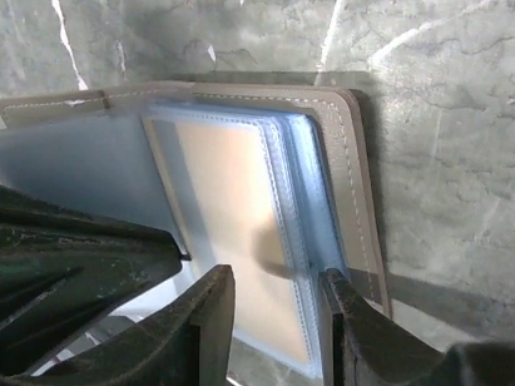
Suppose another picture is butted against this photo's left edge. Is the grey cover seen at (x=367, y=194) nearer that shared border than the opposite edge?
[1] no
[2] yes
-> 1
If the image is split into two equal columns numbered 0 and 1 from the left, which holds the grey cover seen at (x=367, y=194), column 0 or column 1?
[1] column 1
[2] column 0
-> 1
